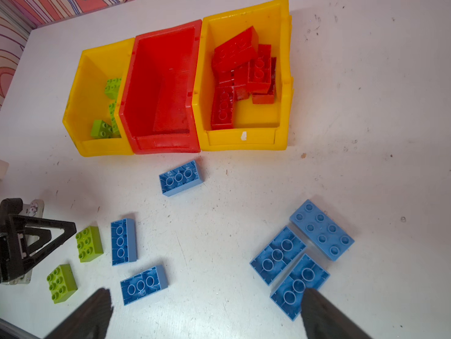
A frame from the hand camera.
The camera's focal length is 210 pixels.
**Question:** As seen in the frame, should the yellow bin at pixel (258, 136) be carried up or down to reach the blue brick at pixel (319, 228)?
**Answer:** down

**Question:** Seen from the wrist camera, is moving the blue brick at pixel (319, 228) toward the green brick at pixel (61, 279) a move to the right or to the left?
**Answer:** left

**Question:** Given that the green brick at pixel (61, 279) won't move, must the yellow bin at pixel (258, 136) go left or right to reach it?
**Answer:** left

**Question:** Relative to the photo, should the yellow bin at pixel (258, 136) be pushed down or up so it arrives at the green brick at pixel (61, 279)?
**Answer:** down

